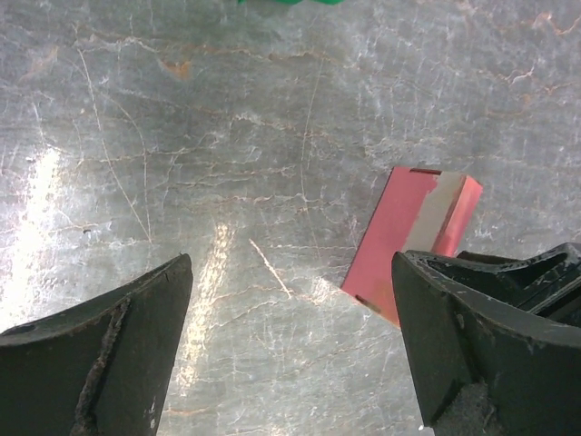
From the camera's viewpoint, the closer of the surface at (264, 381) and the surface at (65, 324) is the surface at (65, 324).
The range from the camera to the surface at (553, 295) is 17.3cm.
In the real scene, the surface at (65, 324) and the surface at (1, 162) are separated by 18.8cm, point to point.
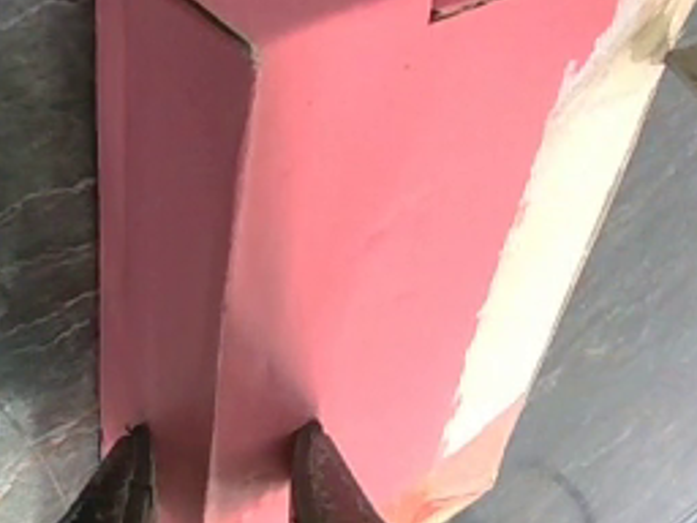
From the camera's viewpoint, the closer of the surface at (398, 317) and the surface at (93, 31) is the surface at (93, 31).
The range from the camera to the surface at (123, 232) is 12.1cm.
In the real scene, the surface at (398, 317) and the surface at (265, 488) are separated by 3.0cm, point to point.
